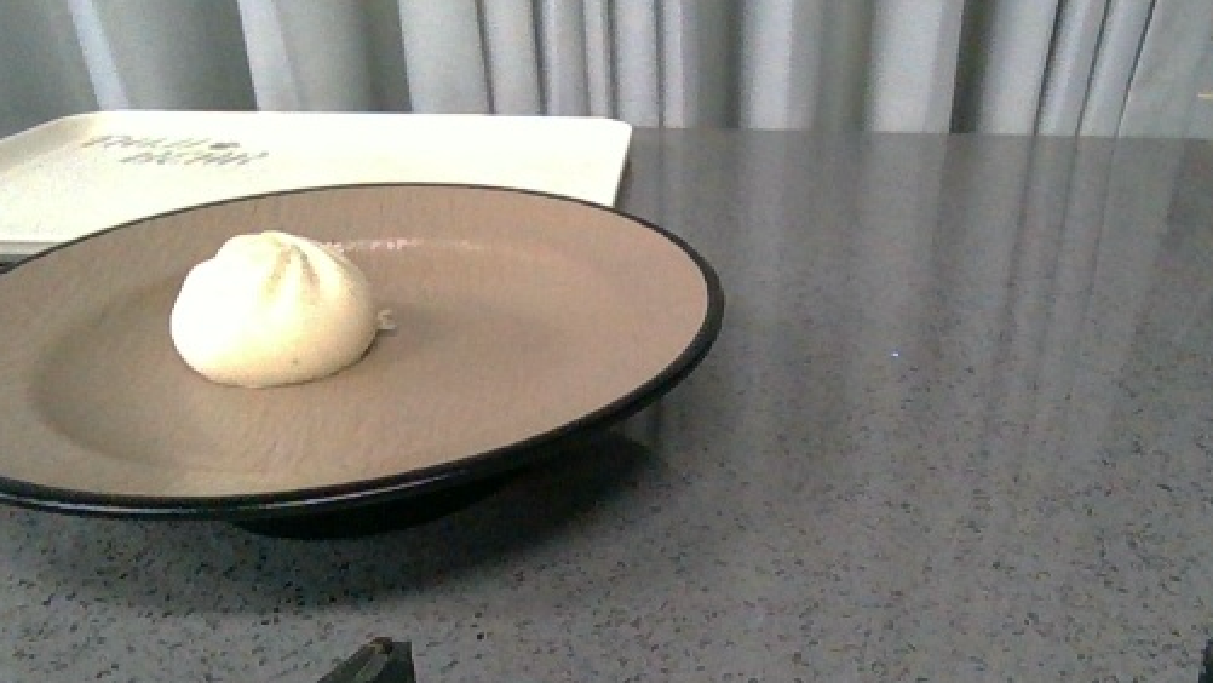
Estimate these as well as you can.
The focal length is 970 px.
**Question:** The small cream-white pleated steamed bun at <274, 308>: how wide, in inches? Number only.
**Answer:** 2.2

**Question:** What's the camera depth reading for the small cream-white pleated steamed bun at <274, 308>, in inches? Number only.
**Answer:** 10.7

